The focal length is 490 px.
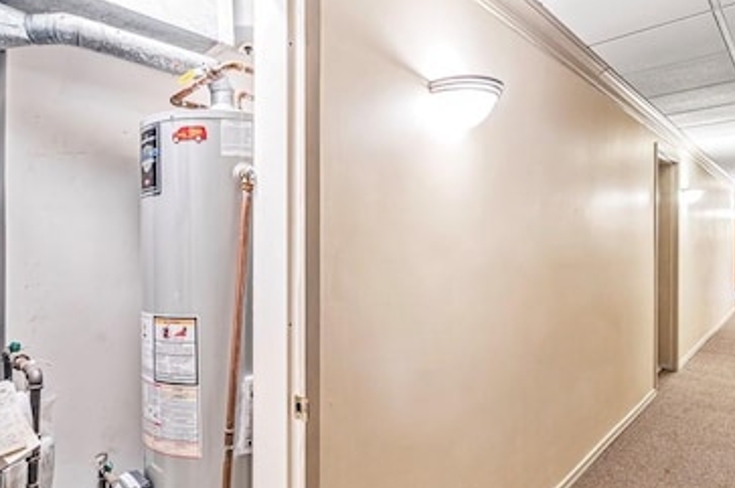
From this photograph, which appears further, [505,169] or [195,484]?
[505,169]

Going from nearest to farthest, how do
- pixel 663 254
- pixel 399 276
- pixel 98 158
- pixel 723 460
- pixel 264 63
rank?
pixel 264 63
pixel 399 276
pixel 98 158
pixel 723 460
pixel 663 254

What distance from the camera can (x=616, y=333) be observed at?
11.1 ft

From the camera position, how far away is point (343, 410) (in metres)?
1.34

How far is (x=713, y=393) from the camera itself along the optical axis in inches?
175

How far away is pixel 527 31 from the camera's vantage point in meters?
2.26

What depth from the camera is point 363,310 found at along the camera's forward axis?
4.60ft

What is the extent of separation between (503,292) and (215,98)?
138cm

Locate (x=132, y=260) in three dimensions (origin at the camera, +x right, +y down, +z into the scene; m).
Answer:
(-1.05, 0.07, 2.12)

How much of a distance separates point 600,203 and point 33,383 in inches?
120

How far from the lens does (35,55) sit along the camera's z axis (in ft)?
6.02

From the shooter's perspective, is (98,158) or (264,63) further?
(98,158)

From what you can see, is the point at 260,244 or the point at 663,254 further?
the point at 663,254

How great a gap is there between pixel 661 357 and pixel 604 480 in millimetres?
2897

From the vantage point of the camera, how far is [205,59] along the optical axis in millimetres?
2133

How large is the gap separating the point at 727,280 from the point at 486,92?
29.7 ft

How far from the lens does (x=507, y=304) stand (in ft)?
6.97

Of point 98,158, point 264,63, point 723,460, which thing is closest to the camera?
point 264,63

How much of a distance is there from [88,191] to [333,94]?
1.29 metres

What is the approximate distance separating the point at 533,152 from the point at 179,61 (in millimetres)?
1616

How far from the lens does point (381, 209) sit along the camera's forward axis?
1.47 m

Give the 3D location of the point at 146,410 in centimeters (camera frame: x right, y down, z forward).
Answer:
(-80, 60, 171)

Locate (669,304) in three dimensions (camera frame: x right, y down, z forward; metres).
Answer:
(2.98, 0.61, 5.18)
